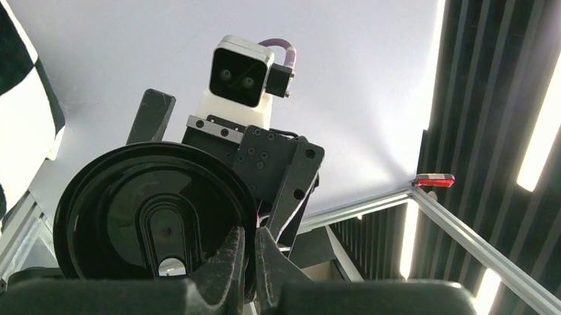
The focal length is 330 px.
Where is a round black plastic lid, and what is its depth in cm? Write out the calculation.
Pixel: (154, 202)
Endpoints: (57, 206), (256, 218)
Apparent span = √((256 - 57)² + (218 - 206)²) = 199 px
Physical span ≈ 8.4 cm
Distance = focal length · physical span / apparent span = 330 · 8.4 / 199 = 13.9 cm
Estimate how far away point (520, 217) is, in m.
2.158
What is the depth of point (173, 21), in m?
0.605
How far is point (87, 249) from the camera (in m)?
0.147
